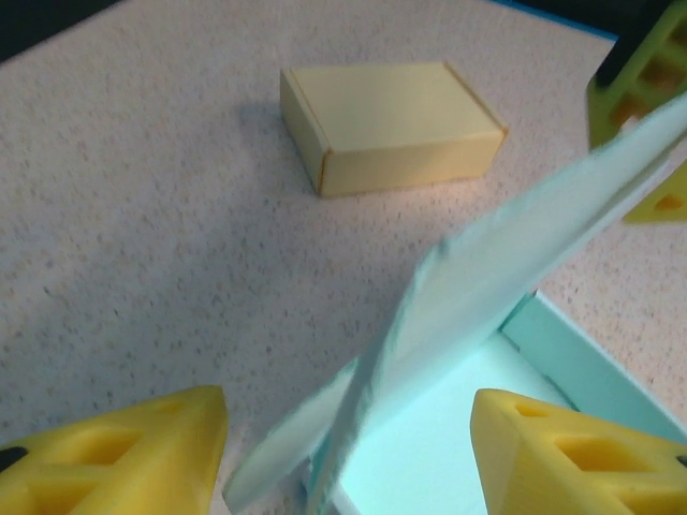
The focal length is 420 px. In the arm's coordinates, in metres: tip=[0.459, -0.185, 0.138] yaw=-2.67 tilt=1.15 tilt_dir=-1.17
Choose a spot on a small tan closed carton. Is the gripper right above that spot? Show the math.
Small tan closed carton: at (389, 124)
Where the gripper would land: (310, 500)
Error right in the image ≈ 0.039 m
Error up in the image ≈ 0.231 m
Image right, in the arm's axes = (cos(yaw), sin(yaw)) = (cos(-2.67), sin(-2.67)) = (-0.891, -0.454)
Image up, in the arm's axes = (-sin(yaw), cos(yaw)) = (0.454, -0.891)
Move = error right · image right + error up · image up = 0.039 · (-0.891, -0.454) + 0.231 · (0.454, -0.891) = (0.070, -0.224) m
Target = tip + move = (0.459, -0.185) + (0.070, -0.224) = (0.529, -0.409) m
Length of the move = √(0.070² + (-0.224)²) = 0.235 m
Lined up (within 0.02 m)? 0.235 ≥ 0.02, so no
